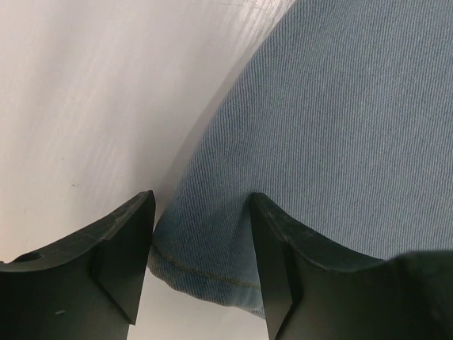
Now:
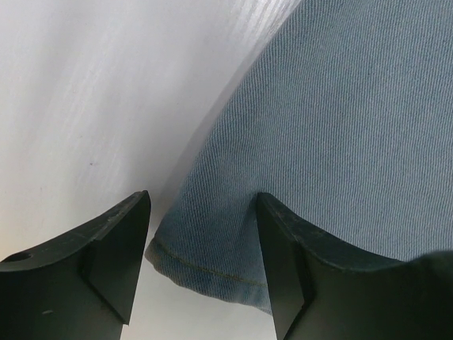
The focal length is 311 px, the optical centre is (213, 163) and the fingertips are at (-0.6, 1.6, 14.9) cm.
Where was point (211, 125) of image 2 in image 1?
[205, 127]
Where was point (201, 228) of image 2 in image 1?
[195, 231]
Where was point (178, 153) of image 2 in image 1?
[172, 155]
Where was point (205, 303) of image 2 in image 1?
[200, 307]
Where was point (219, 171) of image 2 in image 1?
[213, 173]
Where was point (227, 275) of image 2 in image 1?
[223, 278]
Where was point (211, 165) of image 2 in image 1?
[204, 167]
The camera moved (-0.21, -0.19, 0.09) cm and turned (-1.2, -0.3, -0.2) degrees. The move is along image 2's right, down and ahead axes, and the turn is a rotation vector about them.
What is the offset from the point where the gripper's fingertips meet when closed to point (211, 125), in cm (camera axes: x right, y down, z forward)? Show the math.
Same point in image 1: (205, 127)
Lens distortion: small
With the camera's turn undone = (205, 127) rotated by (1.2, 0.3, 0.2) degrees = (207, 120)
Disparity in y = 120 - 125 = -5 px, too small to triangulate
Depth by eye ≈ 13.7 cm
Right of the camera = (x - centre x) × depth / focal length = (211 - 213) × 13.7 / 311 = -0.1 cm
Down from the camera = (y - centre y) × depth / focal length = (125 - 163) × 13.7 / 311 = -1.7 cm
Offset = (right, down, depth) - fingertips = (-0.1, -1.7, 13.7) - (-0.6, 1.6, 14.9) = (0.5, -3.3, -1.2) cm
Between the fingers? no
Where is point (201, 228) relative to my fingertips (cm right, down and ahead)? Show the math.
Same point in image 1: (195, 231)
Lens distortion: small
With the camera's turn undone = (195, 231) rotated by (1.2, 0.3, 0.2) degrees = (196, 224)
Disparity in x = 196 - 201 = -5 px, too small to triangulate
Depth by eye ≈ 14.9 cm
Right of the camera = (x - centre x) × depth / focal length = (201 - 213) × 14.9 / 311 = -0.6 cm
Down from the camera = (y - centre y) × depth / focal length = (228 - 163) × 14.9 / 311 = 3.1 cm
Offset = (right, down, depth) - fingertips = (-0.6, 3.1, 14.9) - (-0.6, 1.6, 14.9) = (0.0, 1.5, 0.0) cm
Between the fingers? yes
